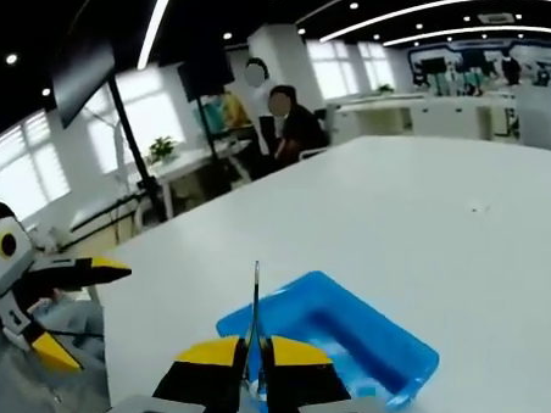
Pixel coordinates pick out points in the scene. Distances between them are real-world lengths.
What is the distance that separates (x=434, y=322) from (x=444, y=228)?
19.0 centimetres

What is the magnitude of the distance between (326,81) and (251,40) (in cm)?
187.2

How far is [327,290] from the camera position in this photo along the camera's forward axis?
0.249 m

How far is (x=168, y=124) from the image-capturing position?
12.865ft

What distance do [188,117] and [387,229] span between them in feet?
14.221

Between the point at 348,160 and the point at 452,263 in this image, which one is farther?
the point at 348,160

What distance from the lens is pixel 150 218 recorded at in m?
2.058

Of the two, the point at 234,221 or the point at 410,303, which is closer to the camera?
the point at 410,303

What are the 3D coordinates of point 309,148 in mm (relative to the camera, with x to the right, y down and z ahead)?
(278, -477, 2061)

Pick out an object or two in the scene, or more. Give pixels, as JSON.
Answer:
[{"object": "tweezers", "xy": [255, 301]}]

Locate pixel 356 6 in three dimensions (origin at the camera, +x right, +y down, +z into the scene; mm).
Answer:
(1462, -3377, 3234)

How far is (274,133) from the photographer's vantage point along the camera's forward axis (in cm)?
247.0

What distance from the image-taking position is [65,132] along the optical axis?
9.851 feet

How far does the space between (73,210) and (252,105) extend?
3.324 m

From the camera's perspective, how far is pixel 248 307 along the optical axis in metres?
0.238

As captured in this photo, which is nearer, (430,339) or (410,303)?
(430,339)

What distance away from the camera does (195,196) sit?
2.875 m

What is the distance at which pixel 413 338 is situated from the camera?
6.09 inches
